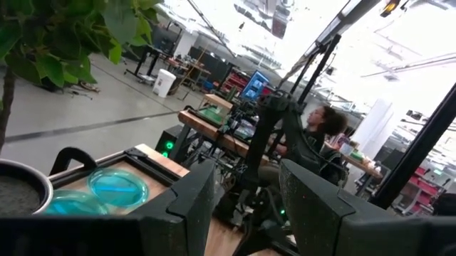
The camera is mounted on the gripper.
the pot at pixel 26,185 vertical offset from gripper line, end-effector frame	Down by 13.5 cm.
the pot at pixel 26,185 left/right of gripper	Left.
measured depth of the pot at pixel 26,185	33.4 cm.
